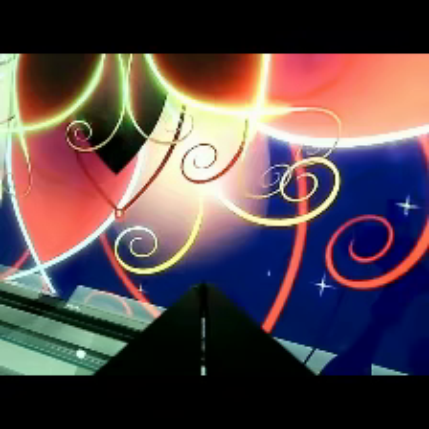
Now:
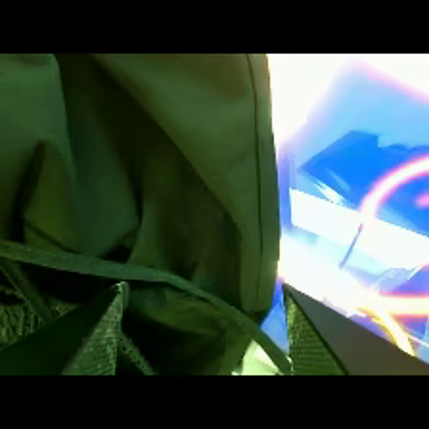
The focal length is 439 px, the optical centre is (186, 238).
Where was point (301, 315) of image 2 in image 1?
on the gripper
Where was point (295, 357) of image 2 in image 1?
on the gripper
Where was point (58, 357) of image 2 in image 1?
on the gripper
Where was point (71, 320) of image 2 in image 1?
on the gripper
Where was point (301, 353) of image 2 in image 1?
on the gripper
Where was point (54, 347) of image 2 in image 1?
on the gripper
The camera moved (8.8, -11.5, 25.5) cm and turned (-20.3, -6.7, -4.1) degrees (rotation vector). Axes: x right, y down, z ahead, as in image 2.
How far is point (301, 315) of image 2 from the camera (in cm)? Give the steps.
Same point in image 1: it moves with the camera, so can't triangulate
Depth by eye ~ 14.2 cm
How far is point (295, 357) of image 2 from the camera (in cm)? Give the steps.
Same point in image 1: it moves with the camera, so can't triangulate
Depth by eye ~ 15.2 cm
